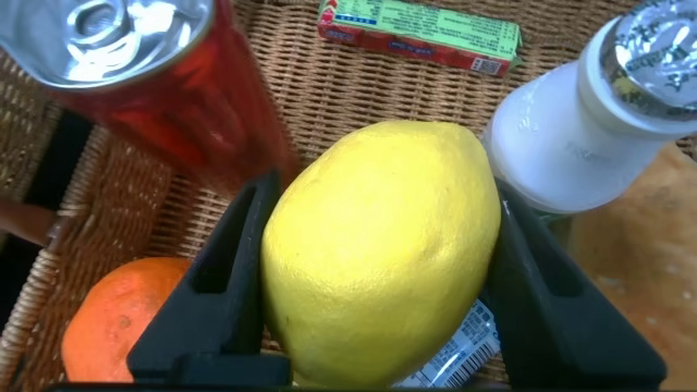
> From where this photo was taken, how far away is the spot at pixel [362, 167] (m)? Round it. Just the number.
0.09
> What is the distance between the camera and the spot at pixel [670, 112] (m)? Round it. Just the number.
0.08
> Of the spot at pixel [625, 235] and the spot at pixel [89, 369], which lies nearer to the camera?
spot at pixel [89, 369]
> How far off is the spot at pixel [670, 112] from the spot at pixel [217, 125] (m)? Round it. Just the number.
0.12
> Could you estimate how far the spot at pixel [350, 219] is from the camera (m)? Round it. Just the number.
0.08
> Find the real distance, not the image one, between the spot at pixel [350, 219] and the spot at pixel [625, 235]. In m, please. Round it. Just the number.
0.15
> Find the distance between the spot at pixel [217, 125] and the camera. In m, please. Round it. Just the number.
0.12
> At what distance from the camera does the spot at pixel [621, 20] appear (m)? Round it. Just the number.
0.08
